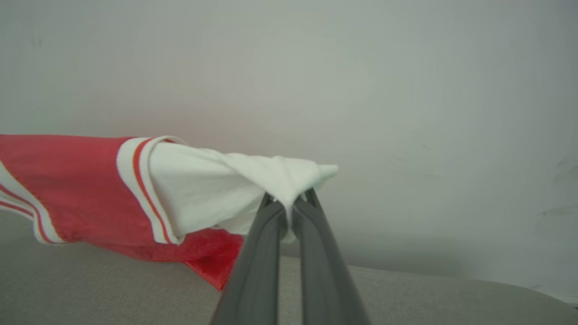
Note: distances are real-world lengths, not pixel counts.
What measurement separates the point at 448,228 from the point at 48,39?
2.150ft

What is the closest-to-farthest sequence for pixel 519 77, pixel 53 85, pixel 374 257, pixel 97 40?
1. pixel 519 77
2. pixel 97 40
3. pixel 53 85
4. pixel 374 257

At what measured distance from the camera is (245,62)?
25.1cm

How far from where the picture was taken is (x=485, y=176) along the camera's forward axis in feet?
1.00

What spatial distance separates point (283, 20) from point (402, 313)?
1.153ft

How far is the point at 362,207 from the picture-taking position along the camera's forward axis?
1.231 feet

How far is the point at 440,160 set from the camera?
298 mm

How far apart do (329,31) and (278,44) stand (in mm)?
55

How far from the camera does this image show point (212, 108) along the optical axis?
0.29 metres

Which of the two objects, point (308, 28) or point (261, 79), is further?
point (261, 79)

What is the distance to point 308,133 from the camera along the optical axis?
297 millimetres

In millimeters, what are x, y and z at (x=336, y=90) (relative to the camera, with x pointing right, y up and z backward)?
(57, 82, -258)

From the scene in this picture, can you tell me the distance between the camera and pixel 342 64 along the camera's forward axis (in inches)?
9.50

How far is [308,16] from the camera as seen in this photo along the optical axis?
22.5 centimetres

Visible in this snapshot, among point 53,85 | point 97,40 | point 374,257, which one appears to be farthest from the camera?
point 374,257

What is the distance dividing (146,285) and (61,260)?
0.15m

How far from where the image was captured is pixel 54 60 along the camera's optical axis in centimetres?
27.4

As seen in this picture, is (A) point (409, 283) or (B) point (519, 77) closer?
(B) point (519, 77)

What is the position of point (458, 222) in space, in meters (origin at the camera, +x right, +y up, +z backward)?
(0.293, -0.108, -0.369)

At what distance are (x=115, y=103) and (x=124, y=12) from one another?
126 millimetres

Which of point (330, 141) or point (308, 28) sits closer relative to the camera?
point (308, 28)

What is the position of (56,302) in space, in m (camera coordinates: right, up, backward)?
(-0.283, -0.175, -0.249)

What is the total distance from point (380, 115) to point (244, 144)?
18.6 centimetres
